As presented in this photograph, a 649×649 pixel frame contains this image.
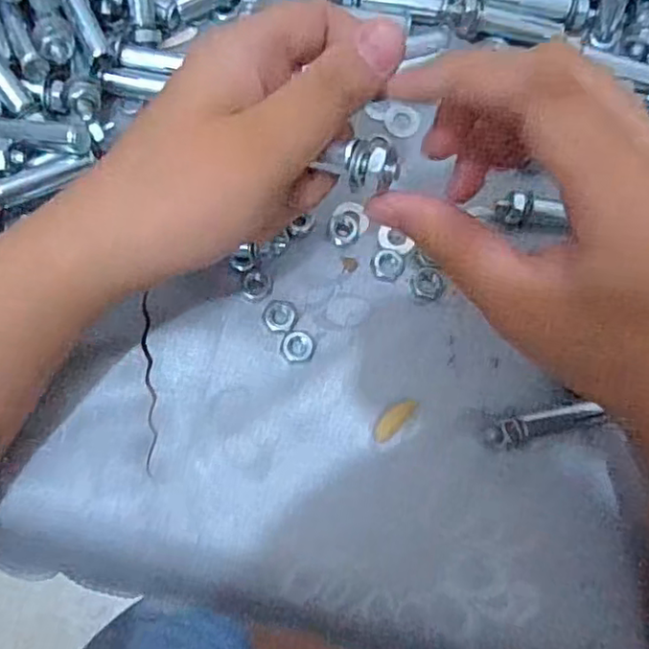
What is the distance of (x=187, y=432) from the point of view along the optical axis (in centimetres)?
24.7

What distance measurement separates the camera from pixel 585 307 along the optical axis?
17.9 cm

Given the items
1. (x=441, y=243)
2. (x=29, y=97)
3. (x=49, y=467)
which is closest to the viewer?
(x=441, y=243)

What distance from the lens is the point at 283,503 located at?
243 millimetres

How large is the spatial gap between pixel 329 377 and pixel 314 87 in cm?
12.0

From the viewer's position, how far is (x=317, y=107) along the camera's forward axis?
0.180 meters

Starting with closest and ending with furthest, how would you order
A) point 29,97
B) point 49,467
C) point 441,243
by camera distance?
point 441,243
point 49,467
point 29,97

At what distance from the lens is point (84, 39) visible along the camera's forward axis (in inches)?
10.42

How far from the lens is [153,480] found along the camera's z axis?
0.242m

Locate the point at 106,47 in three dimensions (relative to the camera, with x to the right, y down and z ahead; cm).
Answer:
(-9.7, -12.2, 26.8)

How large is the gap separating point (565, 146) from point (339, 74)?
66mm

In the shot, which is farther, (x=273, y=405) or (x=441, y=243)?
(x=273, y=405)

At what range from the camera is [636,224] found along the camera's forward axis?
0.160 meters

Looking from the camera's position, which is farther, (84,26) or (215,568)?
(84,26)

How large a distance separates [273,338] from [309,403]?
3.0 centimetres

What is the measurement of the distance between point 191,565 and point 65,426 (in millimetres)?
74

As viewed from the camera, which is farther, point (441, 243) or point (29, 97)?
point (29, 97)

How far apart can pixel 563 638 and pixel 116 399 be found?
19.4 cm

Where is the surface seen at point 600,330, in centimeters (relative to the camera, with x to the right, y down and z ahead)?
(7.7, 0.2, 18.2)

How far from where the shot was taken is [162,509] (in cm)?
24.0

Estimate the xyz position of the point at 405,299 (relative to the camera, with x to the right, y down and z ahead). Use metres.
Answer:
(0.034, -0.010, 0.273)

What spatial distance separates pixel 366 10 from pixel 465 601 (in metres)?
0.266

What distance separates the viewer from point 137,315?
0.835 feet
